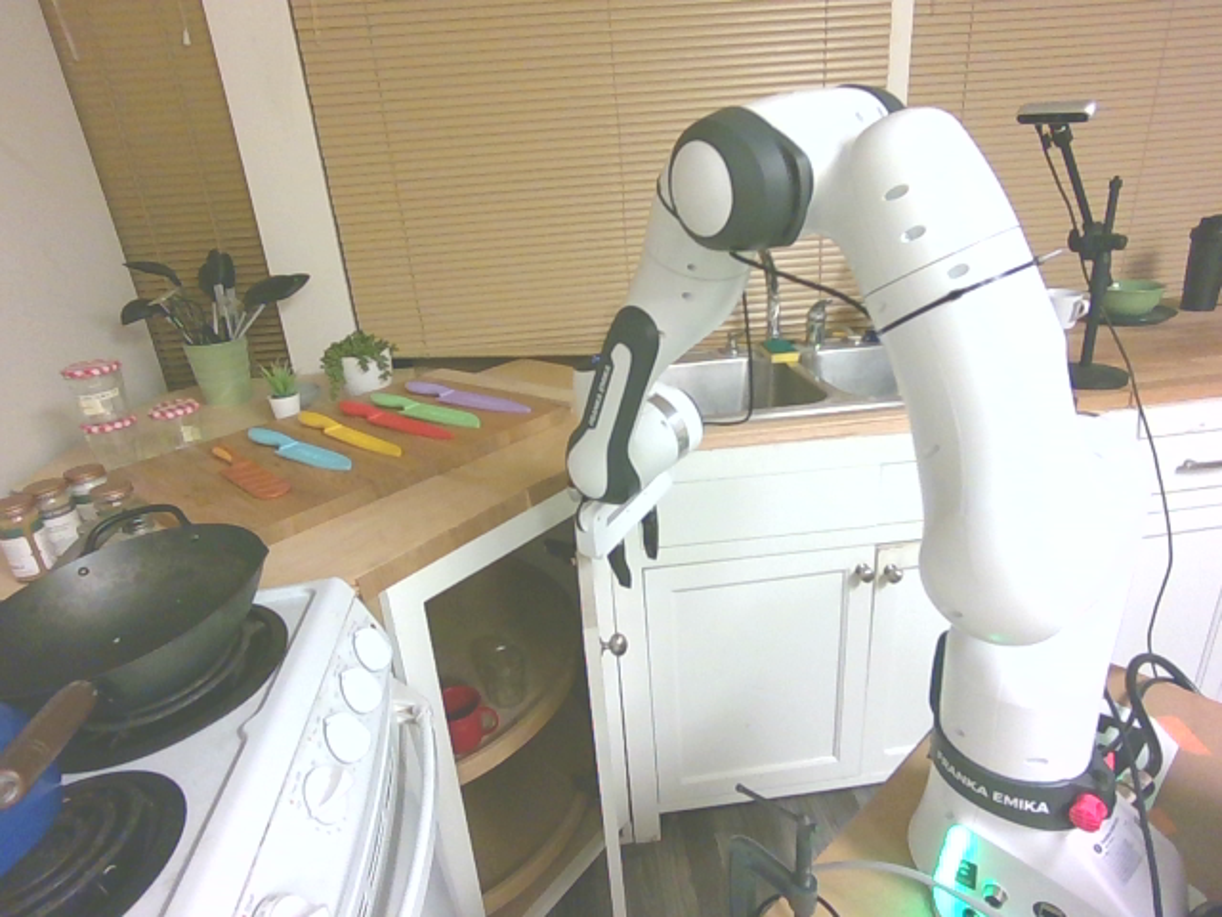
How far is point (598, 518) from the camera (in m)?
0.997
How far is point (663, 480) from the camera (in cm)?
110.7
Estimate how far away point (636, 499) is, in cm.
106.1
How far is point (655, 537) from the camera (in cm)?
113.6
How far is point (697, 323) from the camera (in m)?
0.746
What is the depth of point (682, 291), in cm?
72.6
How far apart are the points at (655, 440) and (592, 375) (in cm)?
12.3
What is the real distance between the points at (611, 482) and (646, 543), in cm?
31.6
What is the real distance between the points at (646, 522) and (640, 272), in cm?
45.8
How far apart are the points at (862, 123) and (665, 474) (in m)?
0.611
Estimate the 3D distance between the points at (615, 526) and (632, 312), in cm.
36.9
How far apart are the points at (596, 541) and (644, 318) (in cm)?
36.4
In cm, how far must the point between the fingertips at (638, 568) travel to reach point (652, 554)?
3.1
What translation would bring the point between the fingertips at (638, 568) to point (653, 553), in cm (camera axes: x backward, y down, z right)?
-0.8, -2.2, 2.3
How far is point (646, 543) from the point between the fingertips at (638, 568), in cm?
3.9
